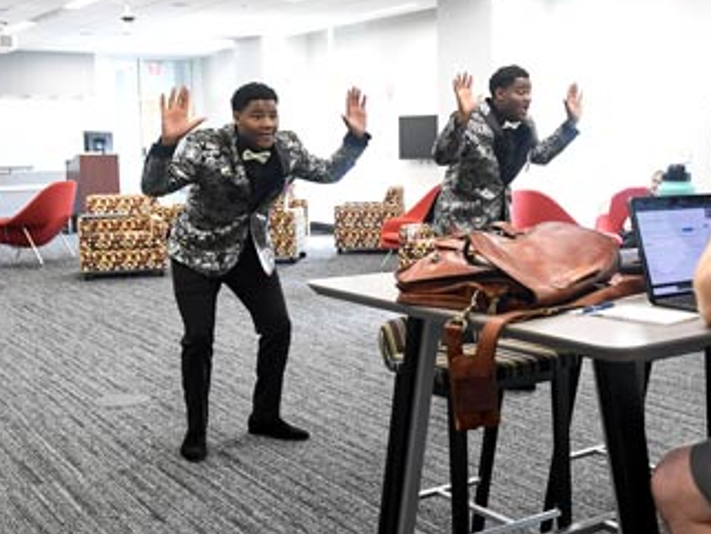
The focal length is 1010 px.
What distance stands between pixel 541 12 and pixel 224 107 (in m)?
8.93

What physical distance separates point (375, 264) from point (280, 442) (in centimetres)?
678

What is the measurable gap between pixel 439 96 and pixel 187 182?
870 cm

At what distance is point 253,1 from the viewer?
40.3ft

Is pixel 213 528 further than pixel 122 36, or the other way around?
pixel 122 36

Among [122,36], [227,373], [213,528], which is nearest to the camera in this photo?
[213,528]

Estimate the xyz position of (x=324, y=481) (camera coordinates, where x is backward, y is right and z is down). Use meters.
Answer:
(-3.83, -0.11, 0.80)

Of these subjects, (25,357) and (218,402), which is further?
(25,357)

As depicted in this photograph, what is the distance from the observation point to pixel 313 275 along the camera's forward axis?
406 inches

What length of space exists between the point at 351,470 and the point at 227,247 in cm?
103

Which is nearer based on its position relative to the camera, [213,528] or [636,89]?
[213,528]

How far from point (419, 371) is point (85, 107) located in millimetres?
17580

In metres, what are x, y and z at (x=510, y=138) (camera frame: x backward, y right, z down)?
(-4.76, 0.73, -0.61)

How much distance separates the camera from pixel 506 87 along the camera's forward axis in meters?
4.69

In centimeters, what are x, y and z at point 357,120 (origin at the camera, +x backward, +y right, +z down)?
(-412, 1, -59)

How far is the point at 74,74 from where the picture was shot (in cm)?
1889

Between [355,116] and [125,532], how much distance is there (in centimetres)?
178

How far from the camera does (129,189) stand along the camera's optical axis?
1962 centimetres

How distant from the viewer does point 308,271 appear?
1071 centimetres

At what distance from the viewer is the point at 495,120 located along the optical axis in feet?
15.6

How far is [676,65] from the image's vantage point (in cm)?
950

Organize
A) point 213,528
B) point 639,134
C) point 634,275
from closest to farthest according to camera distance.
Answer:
point 634,275
point 213,528
point 639,134

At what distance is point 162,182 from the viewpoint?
163 inches
